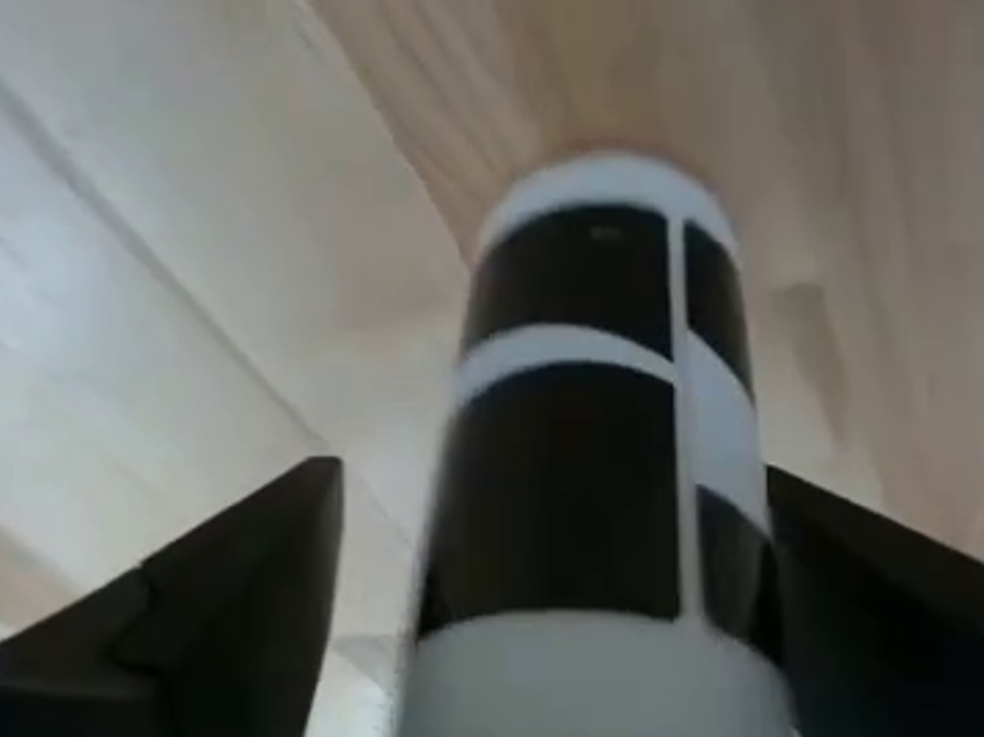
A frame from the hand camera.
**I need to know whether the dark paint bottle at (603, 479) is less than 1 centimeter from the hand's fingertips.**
no

